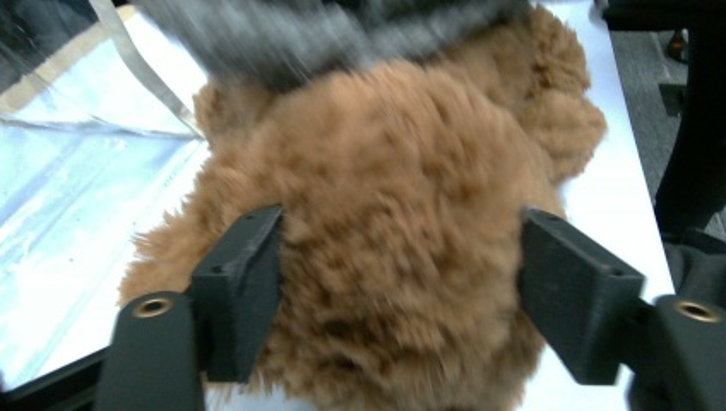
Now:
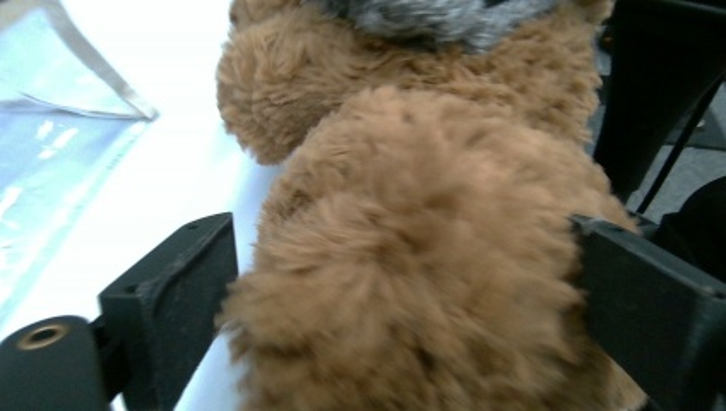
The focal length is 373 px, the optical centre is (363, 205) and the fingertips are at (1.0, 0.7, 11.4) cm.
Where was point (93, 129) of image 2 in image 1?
[152, 148]
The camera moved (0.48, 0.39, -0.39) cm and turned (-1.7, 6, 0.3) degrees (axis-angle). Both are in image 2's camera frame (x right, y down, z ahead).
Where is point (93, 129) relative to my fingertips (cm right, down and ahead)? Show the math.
In image 1: (152, 148)
Lens distortion: small
Corrected for the turn = (152, 148) rotated by (1.7, -6, -0.3) degrees = (95, 134)
Parallax in y = 134 − 129 = 5 px, too small to triangulate
Depth ≈ 26.9 cm
Right of the camera ≈ -19.7 cm
Down from the camera ≈ -5.6 cm
Offset = (right, down, depth) − fingertips = (-19.7, -5.6, 26.9) − (1.0, 0.7, 11.4) = (-20.7, -6.3, 15.5) cm
Between the fingers? no
